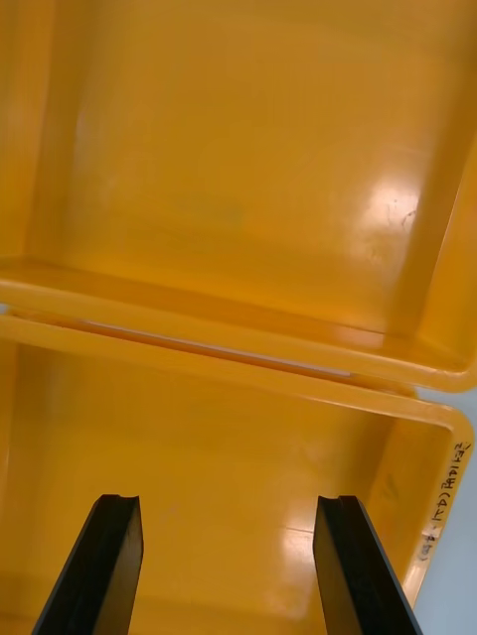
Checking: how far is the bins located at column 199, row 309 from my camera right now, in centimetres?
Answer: 26.0 centimetres
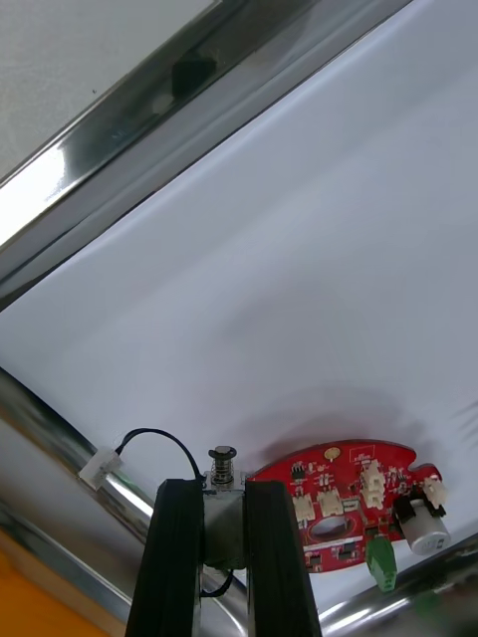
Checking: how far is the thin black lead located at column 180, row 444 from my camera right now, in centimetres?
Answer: 15.4 centimetres
